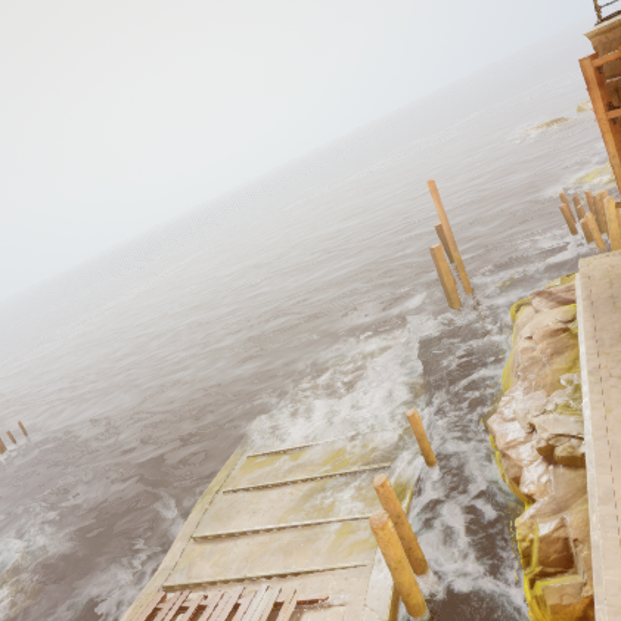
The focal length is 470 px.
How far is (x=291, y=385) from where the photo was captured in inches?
871

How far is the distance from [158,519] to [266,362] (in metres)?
10.3

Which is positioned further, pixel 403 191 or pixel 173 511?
pixel 403 191

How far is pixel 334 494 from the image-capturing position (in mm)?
12806

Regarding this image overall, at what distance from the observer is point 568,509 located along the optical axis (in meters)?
7.95

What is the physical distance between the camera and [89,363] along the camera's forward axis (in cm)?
4681

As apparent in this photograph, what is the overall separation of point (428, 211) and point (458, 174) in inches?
467

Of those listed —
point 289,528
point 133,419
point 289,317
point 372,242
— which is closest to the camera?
point 289,528

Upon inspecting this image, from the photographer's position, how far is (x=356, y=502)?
39.9 feet

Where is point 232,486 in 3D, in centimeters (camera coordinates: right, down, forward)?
(-245, 546, 1545)

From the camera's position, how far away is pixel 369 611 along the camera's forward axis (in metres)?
9.17

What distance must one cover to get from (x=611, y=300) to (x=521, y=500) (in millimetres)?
4558

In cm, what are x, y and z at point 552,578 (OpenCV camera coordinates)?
(366, 401, 741)

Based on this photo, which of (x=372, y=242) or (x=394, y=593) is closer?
(x=394, y=593)

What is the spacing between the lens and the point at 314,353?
24.2m

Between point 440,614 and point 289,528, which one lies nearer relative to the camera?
point 440,614

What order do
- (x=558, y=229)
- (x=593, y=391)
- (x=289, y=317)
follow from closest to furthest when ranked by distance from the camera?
(x=593, y=391) → (x=558, y=229) → (x=289, y=317)

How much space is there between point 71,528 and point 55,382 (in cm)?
3081

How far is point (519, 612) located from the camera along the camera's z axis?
889 cm

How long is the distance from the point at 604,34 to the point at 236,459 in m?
15.4

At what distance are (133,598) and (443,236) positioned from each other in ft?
61.4

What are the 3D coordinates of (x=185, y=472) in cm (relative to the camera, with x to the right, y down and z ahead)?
(-498, 637, 1952)

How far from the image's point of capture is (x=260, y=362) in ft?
87.0
